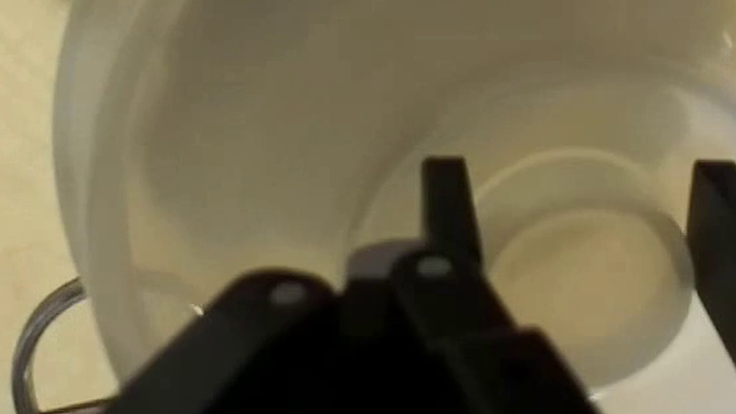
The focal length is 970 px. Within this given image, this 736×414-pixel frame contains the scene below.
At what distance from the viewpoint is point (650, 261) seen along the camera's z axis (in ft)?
0.56

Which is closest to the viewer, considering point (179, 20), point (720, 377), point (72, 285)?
point (179, 20)

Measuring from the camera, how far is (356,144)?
0.17m

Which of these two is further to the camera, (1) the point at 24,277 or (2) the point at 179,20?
(1) the point at 24,277

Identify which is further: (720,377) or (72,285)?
(72,285)

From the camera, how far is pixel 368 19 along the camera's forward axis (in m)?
0.16

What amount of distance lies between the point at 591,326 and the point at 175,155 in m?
0.08

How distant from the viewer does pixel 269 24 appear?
0.16 metres

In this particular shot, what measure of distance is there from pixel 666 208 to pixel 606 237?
0.040ft

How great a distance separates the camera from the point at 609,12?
6.39 inches

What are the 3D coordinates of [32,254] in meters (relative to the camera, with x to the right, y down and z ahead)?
(-0.148, 0.020, 0.437)

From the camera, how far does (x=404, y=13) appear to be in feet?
0.53

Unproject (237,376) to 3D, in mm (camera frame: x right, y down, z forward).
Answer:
(-14, 18, 106)

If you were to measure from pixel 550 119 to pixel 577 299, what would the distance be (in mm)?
32

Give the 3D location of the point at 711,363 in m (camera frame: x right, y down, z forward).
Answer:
(0.063, 0.028, 0.179)

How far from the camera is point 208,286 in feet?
0.57

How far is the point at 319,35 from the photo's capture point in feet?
0.53

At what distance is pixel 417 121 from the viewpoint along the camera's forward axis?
0.17 m

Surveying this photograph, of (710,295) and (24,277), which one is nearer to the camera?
(710,295)

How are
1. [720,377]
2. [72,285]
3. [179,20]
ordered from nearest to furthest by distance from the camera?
[179,20], [720,377], [72,285]

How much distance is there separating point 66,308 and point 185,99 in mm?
311

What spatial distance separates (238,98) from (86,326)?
31.2 cm
